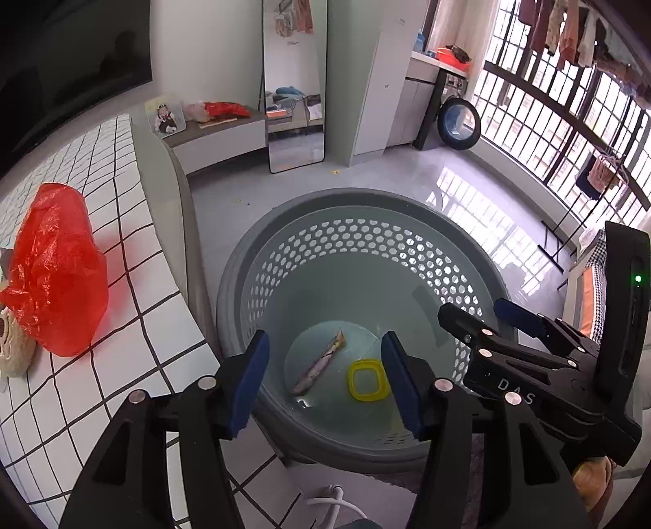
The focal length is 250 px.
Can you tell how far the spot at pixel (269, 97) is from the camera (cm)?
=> ~111.2 cm
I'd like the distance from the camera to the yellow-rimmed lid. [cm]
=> ~37.6 cm
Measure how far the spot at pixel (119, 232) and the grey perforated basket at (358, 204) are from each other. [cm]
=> ~23.7 cm
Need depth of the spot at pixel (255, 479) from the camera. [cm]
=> ~9.3 cm
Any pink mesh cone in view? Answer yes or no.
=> no
